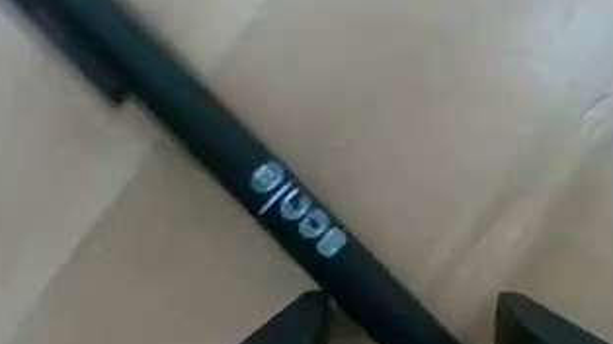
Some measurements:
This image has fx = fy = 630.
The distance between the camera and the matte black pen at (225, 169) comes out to 10.1 centimeters.
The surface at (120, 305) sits 11.3 centimeters from the camera.
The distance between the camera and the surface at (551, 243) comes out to 10.5 centimeters.
